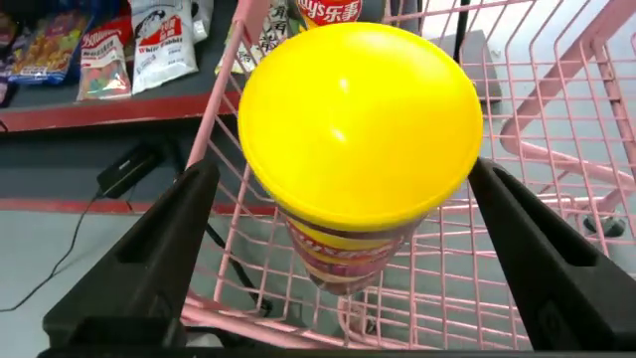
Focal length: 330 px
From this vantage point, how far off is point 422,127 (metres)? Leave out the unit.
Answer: 0.081
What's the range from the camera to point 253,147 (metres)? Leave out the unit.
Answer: 0.084
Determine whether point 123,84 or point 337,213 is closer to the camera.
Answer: point 337,213
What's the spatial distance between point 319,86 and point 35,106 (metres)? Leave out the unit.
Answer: 0.813
